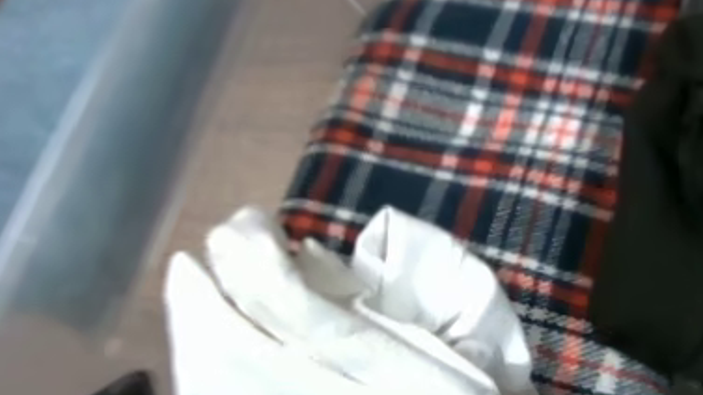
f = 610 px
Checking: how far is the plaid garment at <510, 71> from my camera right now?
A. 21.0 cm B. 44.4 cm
A. 21.0 cm
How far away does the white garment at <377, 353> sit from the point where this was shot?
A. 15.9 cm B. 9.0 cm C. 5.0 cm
A. 15.9 cm
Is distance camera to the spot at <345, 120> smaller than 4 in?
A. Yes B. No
B. No
